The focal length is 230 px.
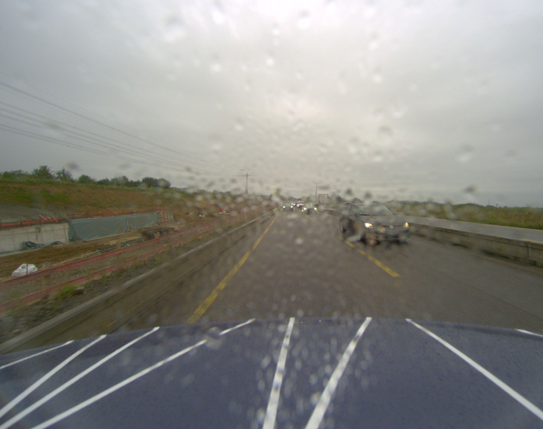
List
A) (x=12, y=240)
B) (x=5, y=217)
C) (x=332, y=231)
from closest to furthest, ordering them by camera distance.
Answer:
(x=332, y=231) < (x=12, y=240) < (x=5, y=217)

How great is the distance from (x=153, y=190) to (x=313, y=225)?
204 ft

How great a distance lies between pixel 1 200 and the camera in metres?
30.5

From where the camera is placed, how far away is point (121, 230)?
1612 inches

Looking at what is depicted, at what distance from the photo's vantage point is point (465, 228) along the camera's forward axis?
11.8 metres

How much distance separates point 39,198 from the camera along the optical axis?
34.5 m

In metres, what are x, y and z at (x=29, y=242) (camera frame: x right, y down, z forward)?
(-26.22, 3.01, 27.88)

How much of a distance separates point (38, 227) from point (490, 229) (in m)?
42.9

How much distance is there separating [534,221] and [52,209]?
51.9 m

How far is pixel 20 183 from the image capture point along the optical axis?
115 ft

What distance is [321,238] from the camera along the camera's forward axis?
32.6 ft

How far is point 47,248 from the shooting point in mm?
25361

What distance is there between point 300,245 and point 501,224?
14.2 meters

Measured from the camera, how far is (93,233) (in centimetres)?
3582

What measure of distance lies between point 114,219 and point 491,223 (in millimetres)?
47878

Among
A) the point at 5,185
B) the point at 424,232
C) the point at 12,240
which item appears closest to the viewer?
the point at 424,232

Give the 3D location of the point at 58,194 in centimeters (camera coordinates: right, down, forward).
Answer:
(-3206, -308, 3785)

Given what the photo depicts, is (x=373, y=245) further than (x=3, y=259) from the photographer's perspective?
No

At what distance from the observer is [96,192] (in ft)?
150

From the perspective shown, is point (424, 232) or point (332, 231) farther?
point (332, 231)

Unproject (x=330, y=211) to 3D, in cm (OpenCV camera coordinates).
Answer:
(790, -48, 2906)

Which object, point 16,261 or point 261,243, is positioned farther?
point 16,261

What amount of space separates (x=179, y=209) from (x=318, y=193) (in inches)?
1534
